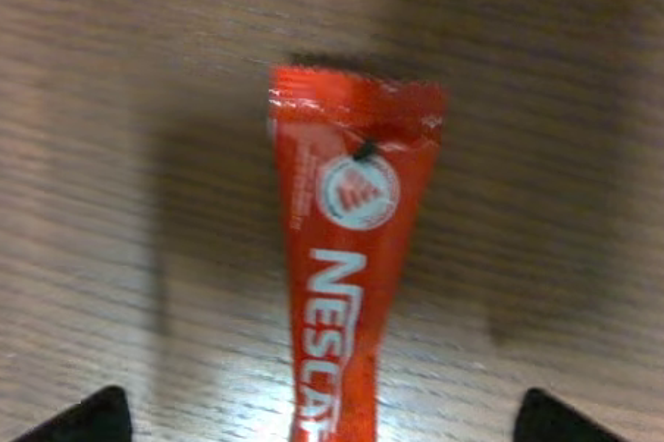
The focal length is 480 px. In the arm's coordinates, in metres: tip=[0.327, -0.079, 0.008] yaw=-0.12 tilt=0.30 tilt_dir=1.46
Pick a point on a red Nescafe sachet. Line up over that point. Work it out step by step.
Red Nescafe sachet: pixel (345, 275)
Spot straight below the gripper: (314, 407)
Offset right in the picture ≈ 0.006 m
Offset up in the picture ≈ 0.027 m
Picture right, in the arm's axes = (cos(yaw), sin(yaw)) = (cos(-0.12), sin(-0.12)) = (0.993, -0.120)
Picture up, in the arm's axes = (-sin(yaw), cos(yaw)) = (0.120, 0.993)
Move = offset right × picture right + offset up × picture up = 0.006 × (0.993, -0.120) + 0.027 × (0.120, 0.993) = (0.009, 0.026) m
Target = tip + move = (0.327, -0.079) + (0.009, 0.026) = (0.336, -0.053) m
Distance to move = √(0.009² + 0.026²) = 0.028 m
Lined up before moving (within 0.02 m)? 0.028 ≥ 0.02, so no
